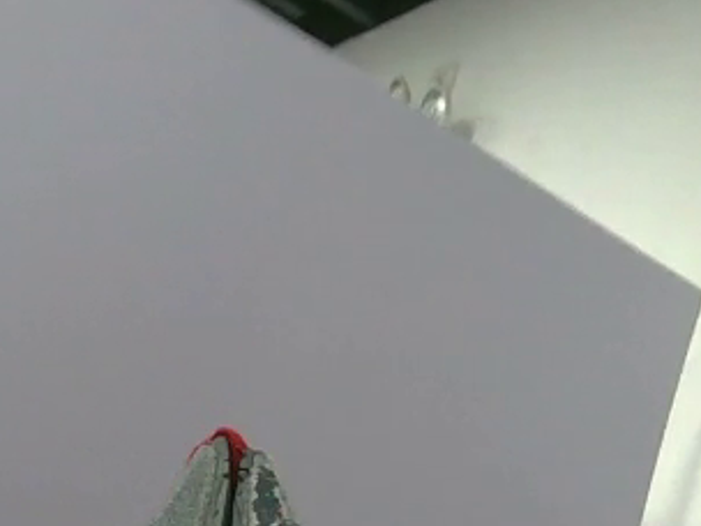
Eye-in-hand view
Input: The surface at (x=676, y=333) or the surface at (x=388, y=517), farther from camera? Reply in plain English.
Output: I'd go with the surface at (x=676, y=333).
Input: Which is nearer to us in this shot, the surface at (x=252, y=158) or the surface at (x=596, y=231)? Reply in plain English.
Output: Should be the surface at (x=252, y=158).
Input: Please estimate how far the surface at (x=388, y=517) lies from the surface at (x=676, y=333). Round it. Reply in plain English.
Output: Roughly 42cm in a straight line.
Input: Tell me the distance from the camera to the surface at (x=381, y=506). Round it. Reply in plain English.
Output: Depth: 85cm.
